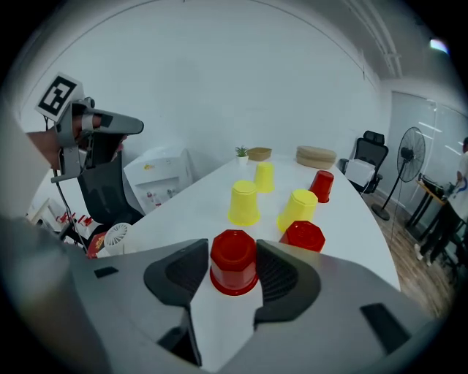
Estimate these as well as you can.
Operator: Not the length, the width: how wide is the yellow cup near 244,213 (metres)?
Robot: 0.050 m
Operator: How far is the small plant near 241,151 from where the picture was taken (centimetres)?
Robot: 52.1 cm
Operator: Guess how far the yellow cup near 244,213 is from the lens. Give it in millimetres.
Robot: 214 mm
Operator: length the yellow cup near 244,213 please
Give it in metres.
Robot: 0.094 m
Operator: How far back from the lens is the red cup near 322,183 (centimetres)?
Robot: 25.3 cm
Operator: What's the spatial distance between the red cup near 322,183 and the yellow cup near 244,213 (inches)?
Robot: 9.1 in
